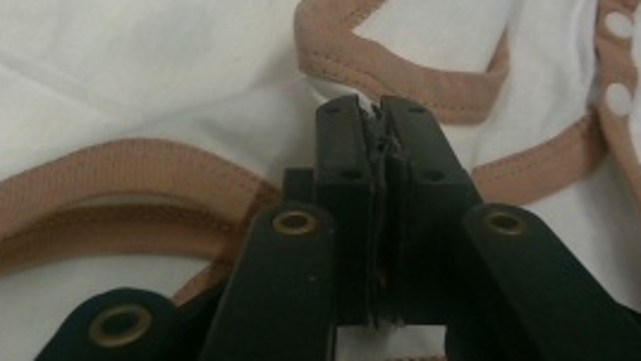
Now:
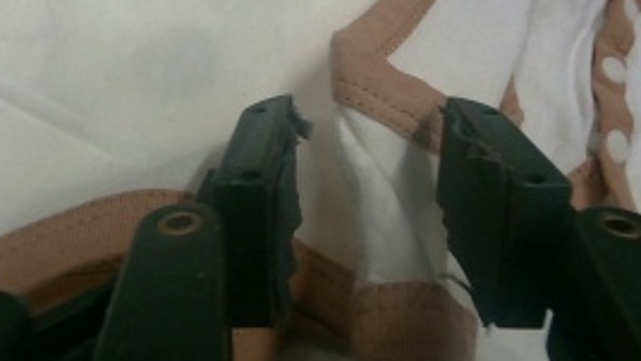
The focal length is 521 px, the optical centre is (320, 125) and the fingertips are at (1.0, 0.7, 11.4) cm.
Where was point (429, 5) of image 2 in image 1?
out of view
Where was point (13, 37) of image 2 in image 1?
[24, 15]
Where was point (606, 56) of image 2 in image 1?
[610, 11]
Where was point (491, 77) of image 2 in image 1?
[476, 38]
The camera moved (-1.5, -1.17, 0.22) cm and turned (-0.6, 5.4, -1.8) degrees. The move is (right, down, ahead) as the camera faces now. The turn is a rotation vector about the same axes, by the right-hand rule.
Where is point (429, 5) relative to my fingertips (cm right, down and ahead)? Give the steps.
In image 1: out of view, so can't triangulate
Estimated depth ≈ 14.8 cm
Right of the camera = (x − centre x) × depth ÷ focal length = (429 − 320) × 14.8 ÷ 521 = 3.1 cm
Down from the camera = (y − centre y) × depth ÷ focal length = (5 − 125) × 14.8 ÷ 521 = -3.4 cm
From the fingertips = (right, down, depth) − fingertips = (3.1, -3.4, 14.8) − (1.0, 0.7, 11.4) = (2.1, -4.1, 3.4) cm
Would closing now pinch that exact spot? no
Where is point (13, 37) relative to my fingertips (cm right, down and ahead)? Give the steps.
In image 1: (24, 15)
Lens distortion: small
With the camera's turn undone = (24, 15) rotated by (0.6, -5.4, 1.8) degrees = (-42, -8)
Disparity in x = -42 − 13 = -55 px
Pixels from centre = -42 − 320 = -362 px
Depth = (focal length × move right − pixels from centre × move ahead) ÷ disparity = (521 × (-1.5) − (-362) × 0.22) ÷ (-55) = (-781.5 − (-79.64)) ÷ (-55) = -701.86 ÷ (-55) = 12.8 cm
Right of the camera = (x − centre x) × depth ÷ focal length = (13 − 320) × 12.8 ÷ 521 = -7.5 cm
Down from the camera = (y − centre y) × depth ÷ focal length = (37 − 125) × 12.8 ÷ 521 = -2.2 cm
From the fingertips = (right, down, depth) − fingertips = (-7.5, -2.2, 12.8) − (1.0, 0.7, 11.4) = (-8.5, -2.9, 1.4) cm
Would closing now pinch that exact spot? no
